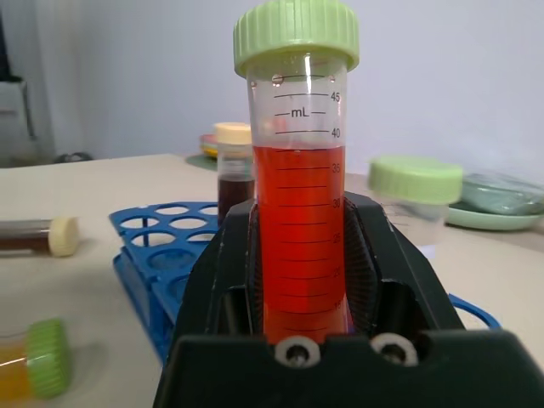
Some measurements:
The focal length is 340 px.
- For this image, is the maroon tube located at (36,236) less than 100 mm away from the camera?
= Nope
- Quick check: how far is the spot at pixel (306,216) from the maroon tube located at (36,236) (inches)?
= 10.8
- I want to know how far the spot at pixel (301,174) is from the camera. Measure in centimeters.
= 8.3
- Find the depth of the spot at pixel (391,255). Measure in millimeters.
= 70
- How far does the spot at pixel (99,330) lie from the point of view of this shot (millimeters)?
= 201
